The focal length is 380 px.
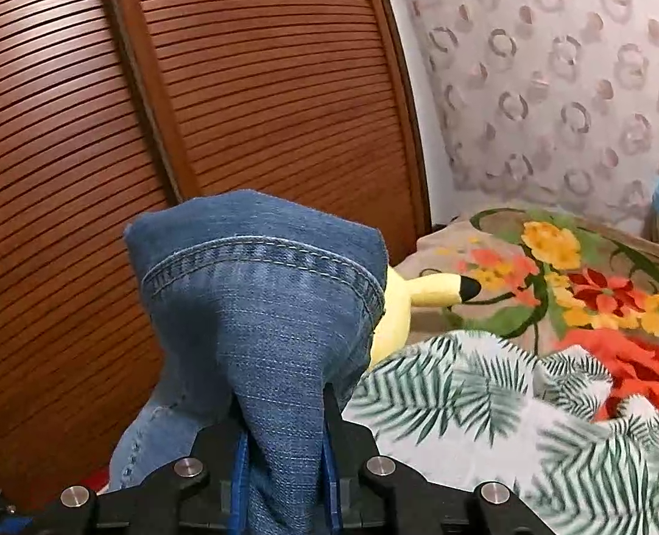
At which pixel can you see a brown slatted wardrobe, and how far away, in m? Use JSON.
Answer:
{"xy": [42, 129], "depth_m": 0.455}

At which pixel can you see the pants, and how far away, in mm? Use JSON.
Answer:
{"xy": [262, 324], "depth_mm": 106}

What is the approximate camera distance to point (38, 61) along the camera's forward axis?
0.417 m

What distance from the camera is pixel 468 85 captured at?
171.4 cm

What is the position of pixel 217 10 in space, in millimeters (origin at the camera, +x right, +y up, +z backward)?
(-196, 509, -600)

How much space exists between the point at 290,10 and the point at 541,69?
52.29 inches

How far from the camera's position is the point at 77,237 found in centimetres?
53.8

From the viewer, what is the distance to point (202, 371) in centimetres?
11.8

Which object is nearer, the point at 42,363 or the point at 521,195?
the point at 42,363

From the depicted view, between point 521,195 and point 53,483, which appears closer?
point 53,483

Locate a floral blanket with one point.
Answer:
[621,299]

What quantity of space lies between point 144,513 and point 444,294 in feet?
2.138

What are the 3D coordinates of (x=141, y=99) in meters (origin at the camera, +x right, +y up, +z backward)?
(-0.315, 0.303, -0.563)

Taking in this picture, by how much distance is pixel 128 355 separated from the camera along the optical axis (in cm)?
64.2

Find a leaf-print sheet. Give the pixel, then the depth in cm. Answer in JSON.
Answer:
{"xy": [530, 433], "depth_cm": 24.7}

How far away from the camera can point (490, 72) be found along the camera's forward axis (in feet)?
5.227

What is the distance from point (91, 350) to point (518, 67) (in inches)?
77.50

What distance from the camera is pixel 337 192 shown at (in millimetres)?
919

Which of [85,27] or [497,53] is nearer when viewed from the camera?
[85,27]

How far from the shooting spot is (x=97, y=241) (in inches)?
22.30

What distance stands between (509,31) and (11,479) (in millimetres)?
2338
